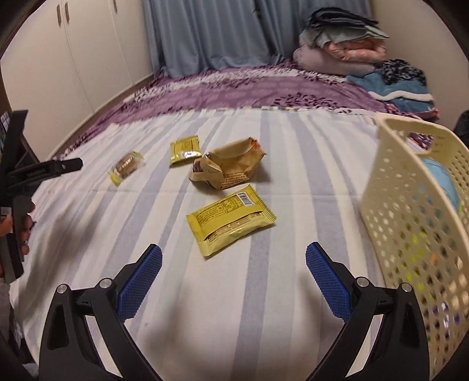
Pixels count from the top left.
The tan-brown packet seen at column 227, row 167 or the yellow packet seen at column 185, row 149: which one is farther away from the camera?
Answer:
It's the yellow packet.
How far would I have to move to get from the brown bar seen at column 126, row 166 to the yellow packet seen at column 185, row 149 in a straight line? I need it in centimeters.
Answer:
I get 10.9 cm.
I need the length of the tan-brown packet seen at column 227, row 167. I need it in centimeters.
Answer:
About 9.4 cm, I think.
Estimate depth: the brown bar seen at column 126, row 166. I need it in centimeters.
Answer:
It's 26.8 cm away.
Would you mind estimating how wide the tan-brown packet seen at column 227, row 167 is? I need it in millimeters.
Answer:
I'd put it at 50 mm.
